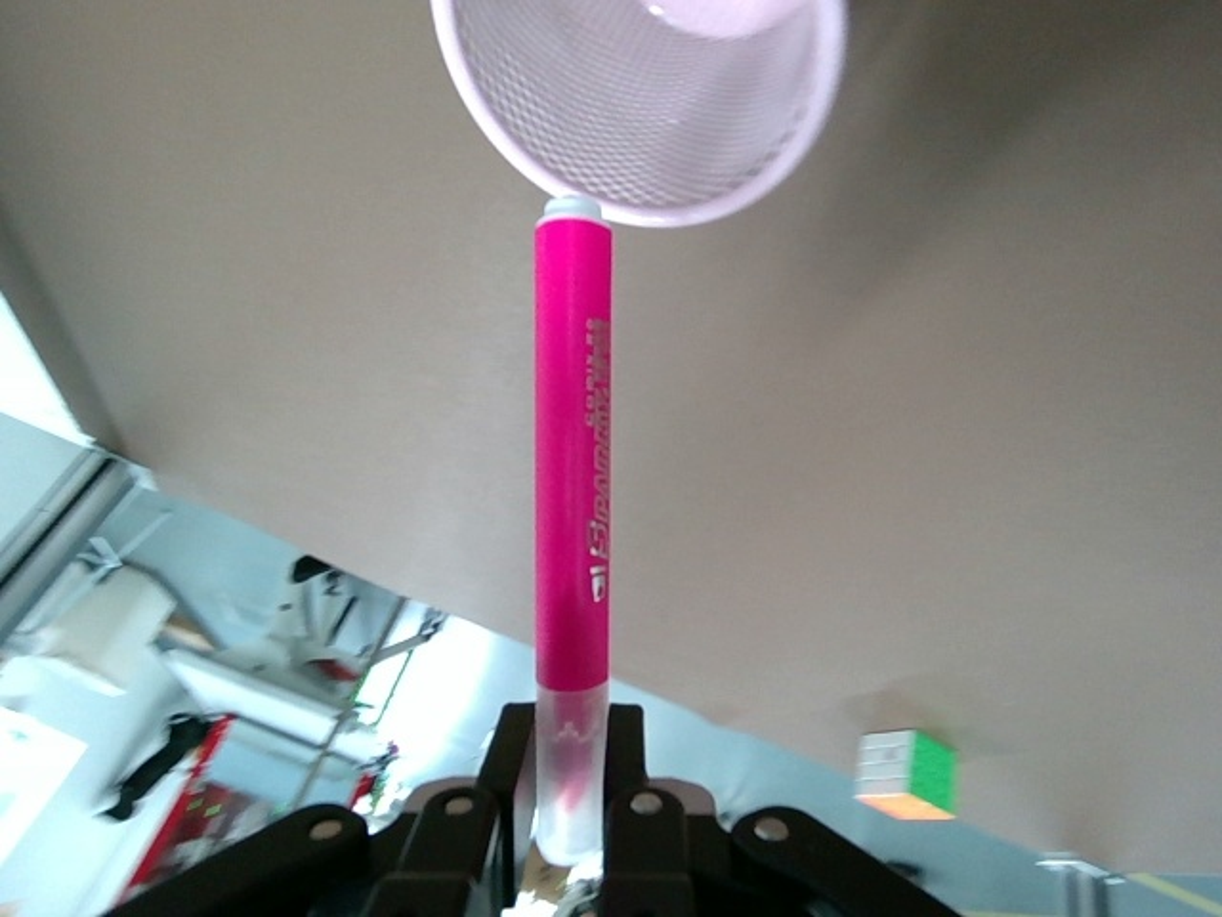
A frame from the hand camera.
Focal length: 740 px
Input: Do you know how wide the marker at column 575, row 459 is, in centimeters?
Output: 1.4 cm
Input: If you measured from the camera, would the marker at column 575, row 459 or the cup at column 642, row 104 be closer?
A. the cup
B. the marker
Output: B
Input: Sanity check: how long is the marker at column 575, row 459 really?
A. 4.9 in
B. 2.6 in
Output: A
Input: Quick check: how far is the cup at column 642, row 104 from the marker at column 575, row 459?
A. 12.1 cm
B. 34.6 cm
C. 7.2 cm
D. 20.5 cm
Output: A
